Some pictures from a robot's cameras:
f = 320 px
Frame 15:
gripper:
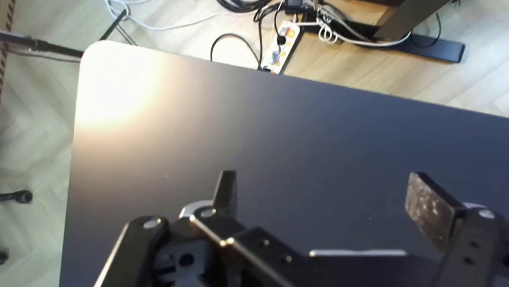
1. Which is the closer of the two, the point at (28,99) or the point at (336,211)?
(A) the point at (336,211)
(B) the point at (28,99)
(A)
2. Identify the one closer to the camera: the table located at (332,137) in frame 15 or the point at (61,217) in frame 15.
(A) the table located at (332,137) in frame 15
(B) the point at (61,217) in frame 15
(A)
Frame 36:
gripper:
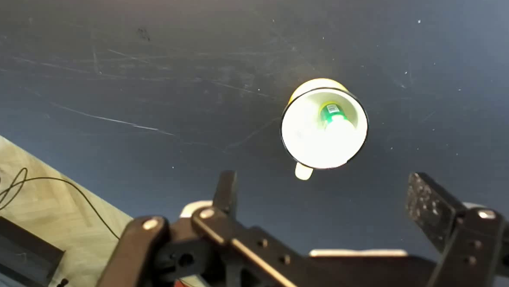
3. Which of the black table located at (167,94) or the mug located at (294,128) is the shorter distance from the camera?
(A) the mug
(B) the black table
(A)
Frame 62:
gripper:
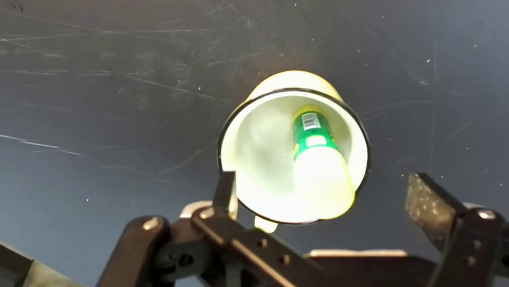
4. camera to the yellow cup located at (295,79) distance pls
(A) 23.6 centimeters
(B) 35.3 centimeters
(A)
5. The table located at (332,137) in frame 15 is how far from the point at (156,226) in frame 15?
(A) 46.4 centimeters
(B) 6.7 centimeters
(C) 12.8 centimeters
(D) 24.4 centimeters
(A)
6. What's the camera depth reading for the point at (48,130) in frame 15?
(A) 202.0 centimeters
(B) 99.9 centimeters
(A)
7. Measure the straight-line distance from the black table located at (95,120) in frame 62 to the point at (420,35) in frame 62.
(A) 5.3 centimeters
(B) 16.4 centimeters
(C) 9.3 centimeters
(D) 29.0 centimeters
(D)
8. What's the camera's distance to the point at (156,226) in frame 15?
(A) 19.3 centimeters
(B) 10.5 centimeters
(B)
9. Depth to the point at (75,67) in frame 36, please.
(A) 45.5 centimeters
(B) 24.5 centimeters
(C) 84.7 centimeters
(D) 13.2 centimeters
(A)
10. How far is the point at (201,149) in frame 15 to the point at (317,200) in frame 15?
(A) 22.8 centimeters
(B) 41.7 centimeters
(A)
